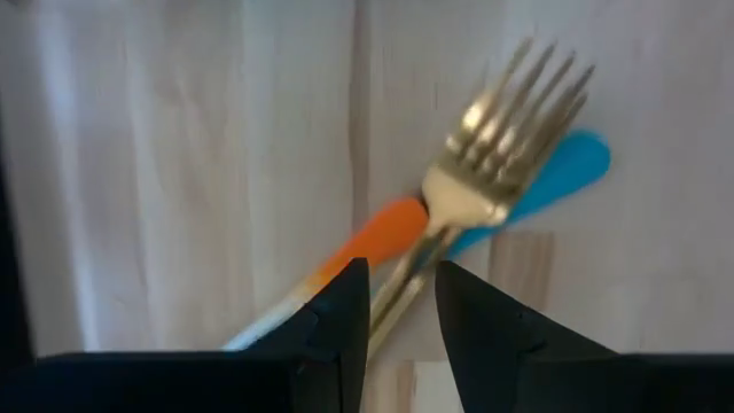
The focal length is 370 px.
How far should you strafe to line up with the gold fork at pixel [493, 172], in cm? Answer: In the left-right direction, the gold fork at pixel [493, 172] is displaced from the claw by 3.1 centimeters to the right.
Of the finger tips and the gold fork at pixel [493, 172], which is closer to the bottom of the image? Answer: The finger tips are nearer the bottom of the image than the gold fork at pixel [493, 172].
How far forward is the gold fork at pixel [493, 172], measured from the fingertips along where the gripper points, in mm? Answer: The axial distance from the jaws to the gold fork at pixel [493, 172] is 23 millimeters.
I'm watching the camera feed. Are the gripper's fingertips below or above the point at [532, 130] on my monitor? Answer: The gripper's fingertips appear below the point at [532, 130] in the picture.
